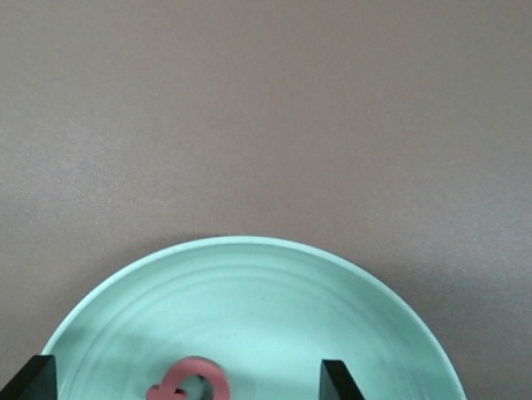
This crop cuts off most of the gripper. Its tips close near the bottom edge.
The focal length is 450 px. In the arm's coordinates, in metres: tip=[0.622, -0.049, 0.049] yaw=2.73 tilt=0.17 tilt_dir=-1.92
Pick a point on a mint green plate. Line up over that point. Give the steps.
Mint green plate: pixel (268, 308)
Where the gripper would land: (197, 349)
Offset right in the picture ~ 0.034 m
Offset up in the picture ~ 0.019 m
Picture right, in the arm's axes = (cos(yaw), sin(yaw)) = (cos(2.73), sin(2.73)) = (-0.916, 0.400)
Picture up, in the arm's axes = (-sin(yaw), cos(yaw)) = (-0.400, -0.916)
Move = offset right * picture right + offset up * picture up = 0.034 * (-0.916, 0.400) + 0.019 * (-0.400, -0.916) = (-0.039, -0.004) m
Target = tip + move = (0.622, -0.049) + (-0.039, -0.004) = (0.583, -0.053) m
Length of the move = sqrt((-0.039)**2 + (-0.004)**2) = 0.039 m
Already lined up (within 0.02 m)? 0.039 >= 0.02, so no
